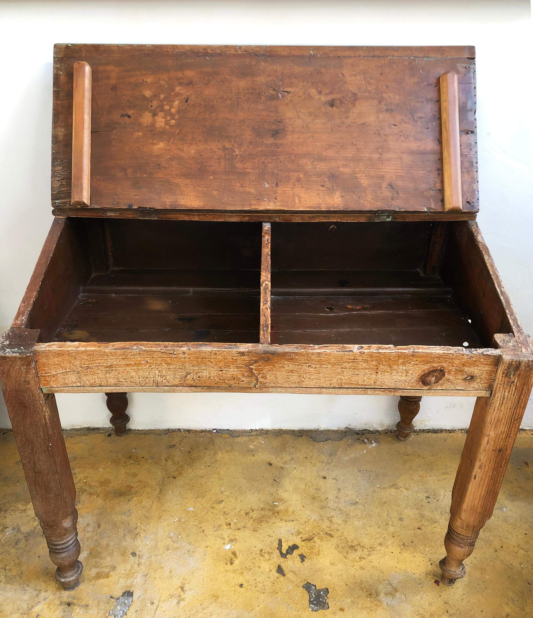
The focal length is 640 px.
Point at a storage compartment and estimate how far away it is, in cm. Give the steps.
Position in the image: (230, 292)
Edge pixels: (30, 284), (494, 288)
Apparent span = sqrt((494 - 30)^2 + (288 - 284)^2) = 464 px
Real span ≈ 113.0 cm
Distance = focal length * real span / apparent span = 640 * 113.0 / 464 = 155.9 cm
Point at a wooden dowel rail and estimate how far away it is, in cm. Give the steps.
Position in the image: (81, 135)
Edge pixels: (80, 205), (81, 62)
Apparent span = sqrt((81 - 80)^2 + (205 - 62)^2) = 143 px
Real span ≈ 31.2 cm
Distance = focal length * real span / apparent span = 640 * 31.2 / 143 = 139.6 cm
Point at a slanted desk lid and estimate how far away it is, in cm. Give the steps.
Position in the image: (265, 128)
Edge pixels: (55, 128), (475, 131)
Apparent span = sqrt((475 - 55)^2 + (131 - 128)^2) = 420 px
Real span ≈ 92.8 cm
Distance = focal length * real span / apparent span = 640 * 92.8 / 420 = 141.4 cm
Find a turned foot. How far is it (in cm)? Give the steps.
Position in the image: (65, 550)
Edge pixels: (61, 521), (70, 589)
Apparent span = sqrt((70 - 61)^2 + (589 - 521)^2) = 69 px
Real span ≈ 14.9 cm
Distance = focal length * real span / apparent span = 640 * 14.9 / 69 = 138.2 cm
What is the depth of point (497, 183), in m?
1.631
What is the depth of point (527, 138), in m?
1.593
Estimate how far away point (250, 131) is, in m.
1.420
